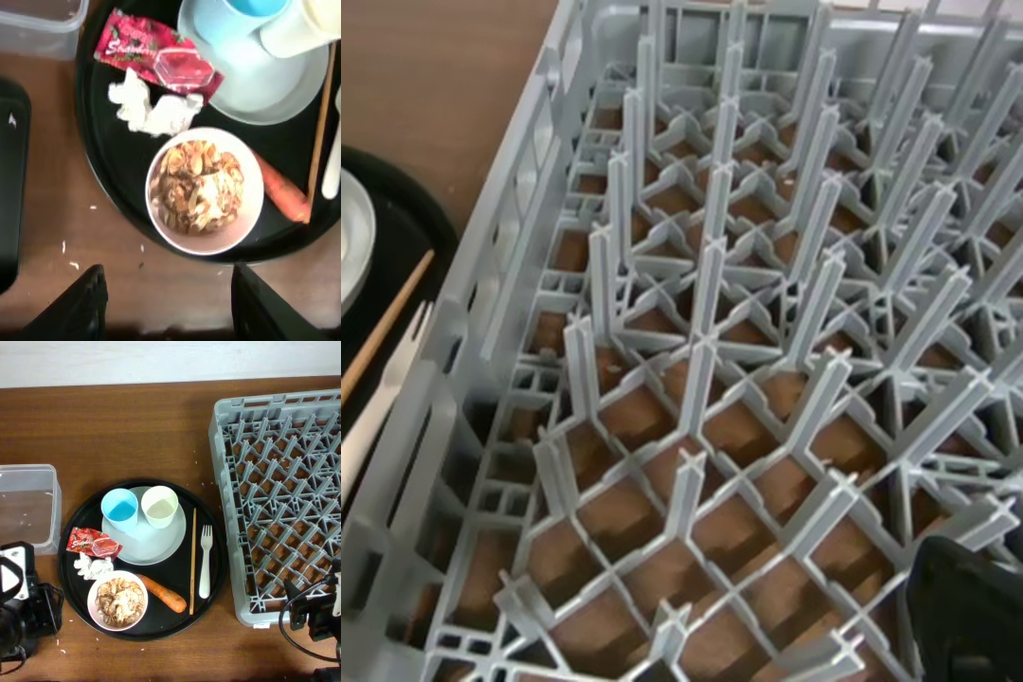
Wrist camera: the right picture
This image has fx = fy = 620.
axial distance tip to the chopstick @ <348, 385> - 0.227 m
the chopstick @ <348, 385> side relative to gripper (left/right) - Left
